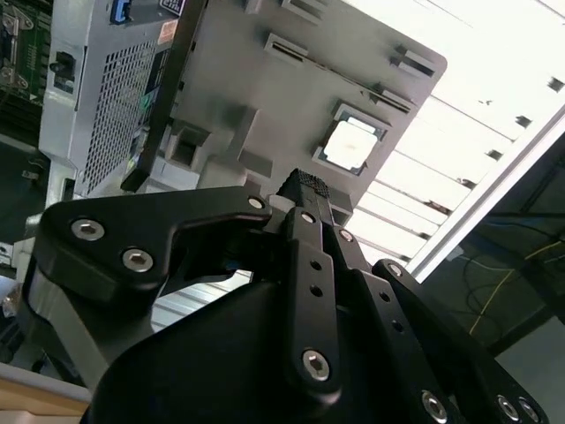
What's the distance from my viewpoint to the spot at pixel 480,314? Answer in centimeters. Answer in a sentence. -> From where the picture was taken, the spot at pixel 480,314 is about 164.5 cm away.
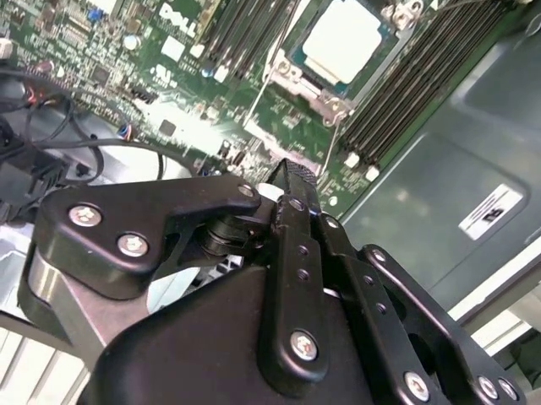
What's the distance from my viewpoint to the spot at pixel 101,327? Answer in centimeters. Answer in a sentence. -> From where the picture was taken, the spot at pixel 101,327 is about 6.4 cm away.
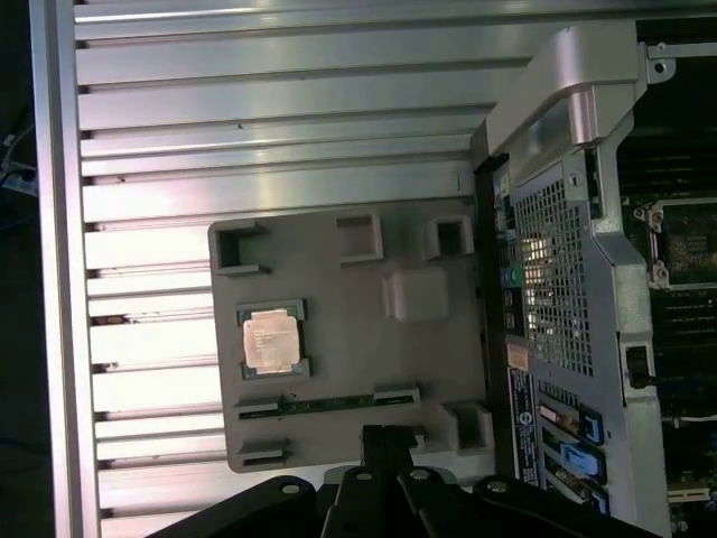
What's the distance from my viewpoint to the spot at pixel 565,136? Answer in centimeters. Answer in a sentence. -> From where the picture was taken, the spot at pixel 565,136 is about 23.8 cm away.
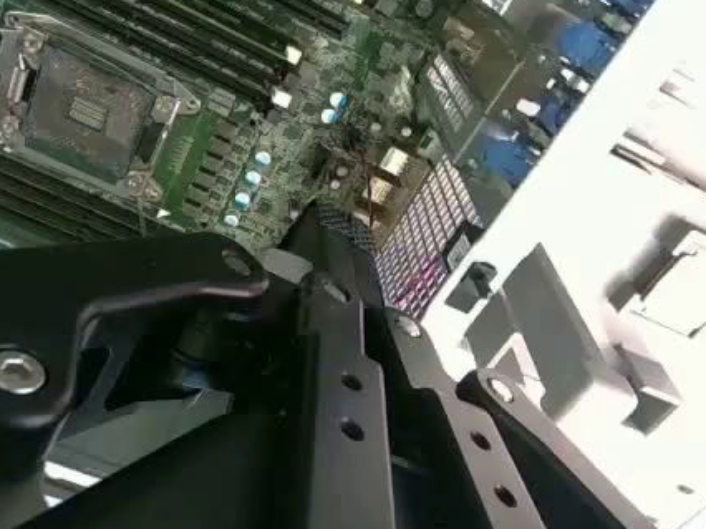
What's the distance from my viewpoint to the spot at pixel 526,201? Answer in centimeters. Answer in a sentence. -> From where the picture was taken, the spot at pixel 526,201 is about 20.3 cm away.
